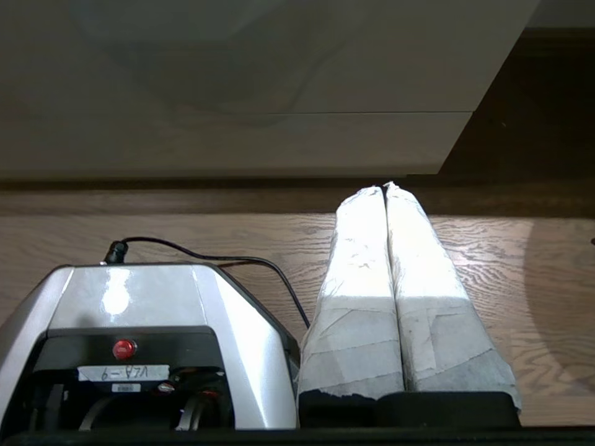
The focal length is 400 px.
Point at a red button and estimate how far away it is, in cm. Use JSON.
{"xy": [125, 345], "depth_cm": 56.4}
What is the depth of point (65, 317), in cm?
57.8
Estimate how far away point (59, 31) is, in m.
0.41
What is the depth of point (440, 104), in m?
0.57
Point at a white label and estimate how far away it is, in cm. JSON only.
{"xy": [100, 373], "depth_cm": 56.6}
